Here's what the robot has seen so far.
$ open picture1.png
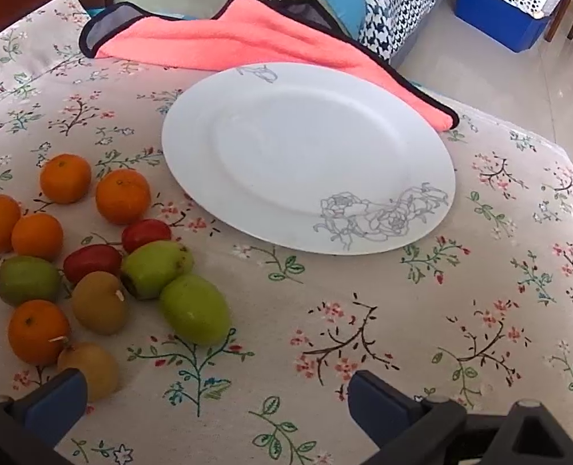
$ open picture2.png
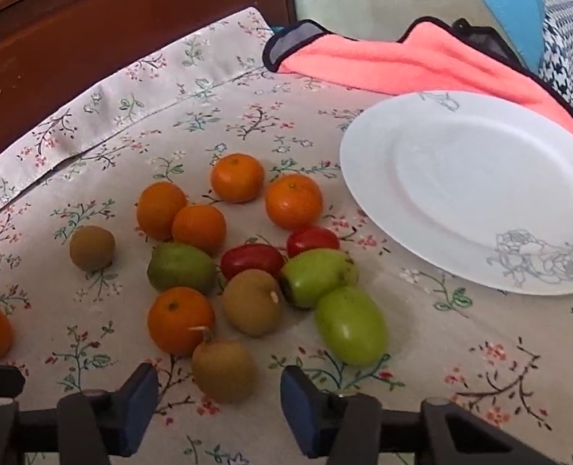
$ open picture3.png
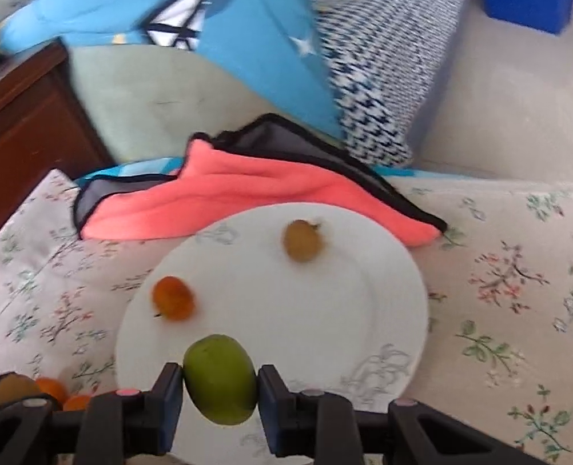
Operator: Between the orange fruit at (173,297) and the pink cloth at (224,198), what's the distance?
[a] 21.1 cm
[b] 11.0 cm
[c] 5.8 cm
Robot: [b]
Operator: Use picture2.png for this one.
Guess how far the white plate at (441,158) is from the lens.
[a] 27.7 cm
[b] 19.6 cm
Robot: [a]
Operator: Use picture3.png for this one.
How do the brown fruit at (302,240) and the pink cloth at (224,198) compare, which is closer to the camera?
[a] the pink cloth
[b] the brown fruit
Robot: [b]
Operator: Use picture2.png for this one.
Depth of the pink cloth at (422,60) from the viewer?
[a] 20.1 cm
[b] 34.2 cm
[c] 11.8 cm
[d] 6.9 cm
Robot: [b]
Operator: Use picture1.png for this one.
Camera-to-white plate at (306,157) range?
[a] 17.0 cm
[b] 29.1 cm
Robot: [b]
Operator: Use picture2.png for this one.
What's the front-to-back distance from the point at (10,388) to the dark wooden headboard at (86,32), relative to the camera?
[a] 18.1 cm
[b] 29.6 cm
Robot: [a]
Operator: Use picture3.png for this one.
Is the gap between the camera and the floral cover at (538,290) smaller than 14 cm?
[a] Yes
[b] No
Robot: [b]
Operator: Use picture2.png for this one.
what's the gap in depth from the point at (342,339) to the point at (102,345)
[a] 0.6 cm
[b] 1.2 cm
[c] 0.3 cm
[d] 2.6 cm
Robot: [d]
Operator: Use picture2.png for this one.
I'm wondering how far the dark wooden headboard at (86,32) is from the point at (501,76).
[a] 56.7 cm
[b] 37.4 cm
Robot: [b]
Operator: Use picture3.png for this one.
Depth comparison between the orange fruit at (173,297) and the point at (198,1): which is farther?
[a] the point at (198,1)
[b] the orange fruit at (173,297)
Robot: [a]
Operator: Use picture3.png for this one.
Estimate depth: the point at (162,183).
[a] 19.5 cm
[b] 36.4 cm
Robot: [b]
